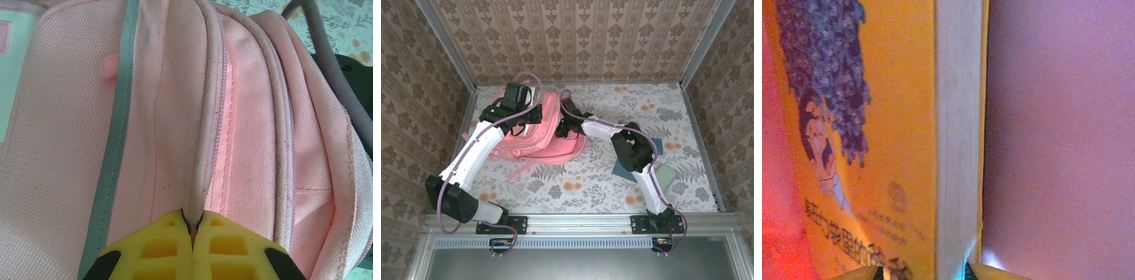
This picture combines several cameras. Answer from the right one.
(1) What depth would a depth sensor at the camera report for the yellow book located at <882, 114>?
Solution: 0.09 m.
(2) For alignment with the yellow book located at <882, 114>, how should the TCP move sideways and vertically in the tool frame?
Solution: Left by 0.01 m; up by 0.05 m.
